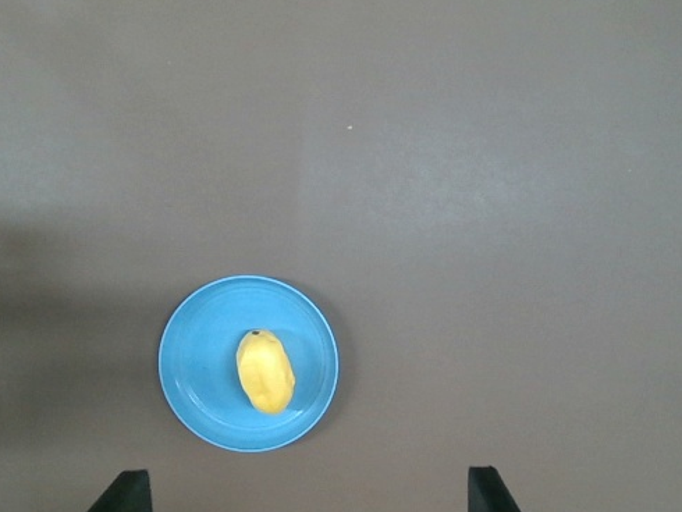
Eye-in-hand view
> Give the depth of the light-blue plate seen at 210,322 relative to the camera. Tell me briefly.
The range from the camera to the light-blue plate seen at 210,322 is 59.9 cm.
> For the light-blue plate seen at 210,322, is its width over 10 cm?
Yes
